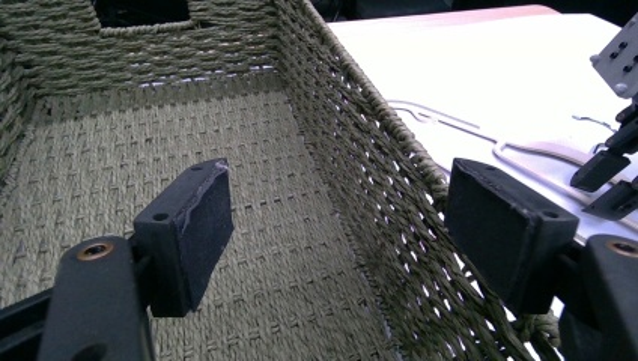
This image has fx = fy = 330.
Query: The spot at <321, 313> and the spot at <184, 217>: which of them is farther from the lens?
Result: the spot at <321, 313>
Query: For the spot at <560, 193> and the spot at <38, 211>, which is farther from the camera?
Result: the spot at <560, 193>
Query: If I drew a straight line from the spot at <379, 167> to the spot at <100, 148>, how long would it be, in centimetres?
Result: 25.1 cm
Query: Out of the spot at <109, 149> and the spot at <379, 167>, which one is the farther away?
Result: the spot at <109, 149>
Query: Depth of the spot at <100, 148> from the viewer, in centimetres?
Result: 28.6 cm
